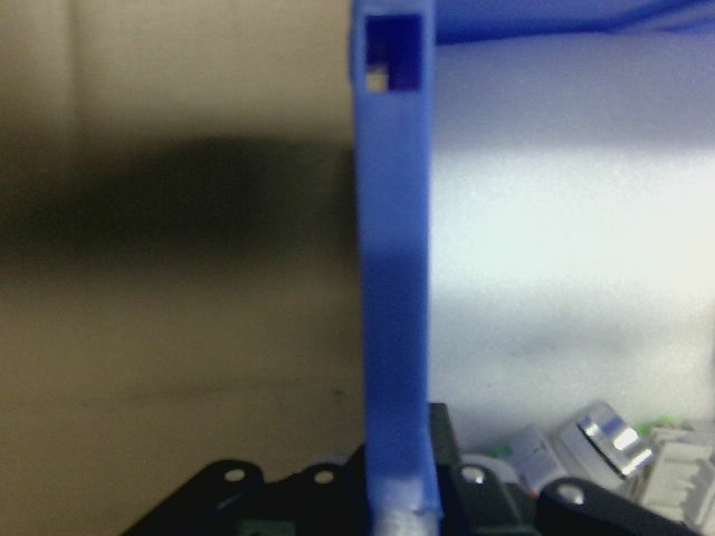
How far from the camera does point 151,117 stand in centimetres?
26.3

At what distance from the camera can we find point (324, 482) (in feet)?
0.369

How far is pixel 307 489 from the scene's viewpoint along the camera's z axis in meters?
0.108

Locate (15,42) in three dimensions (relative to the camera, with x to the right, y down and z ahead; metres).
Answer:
(-0.169, -0.110, 0.249)

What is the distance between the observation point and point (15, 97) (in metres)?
0.254

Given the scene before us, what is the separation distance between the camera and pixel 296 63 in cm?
26.7

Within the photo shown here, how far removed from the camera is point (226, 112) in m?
0.267

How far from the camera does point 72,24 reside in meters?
0.250

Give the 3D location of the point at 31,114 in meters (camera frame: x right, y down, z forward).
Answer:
(-0.164, -0.077, 0.256)

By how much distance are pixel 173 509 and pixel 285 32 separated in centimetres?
23.3

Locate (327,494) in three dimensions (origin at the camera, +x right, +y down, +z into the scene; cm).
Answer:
(-0.7, 4.7, 10.9)

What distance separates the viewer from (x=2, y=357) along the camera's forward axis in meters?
0.279

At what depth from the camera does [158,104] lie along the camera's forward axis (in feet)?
0.860
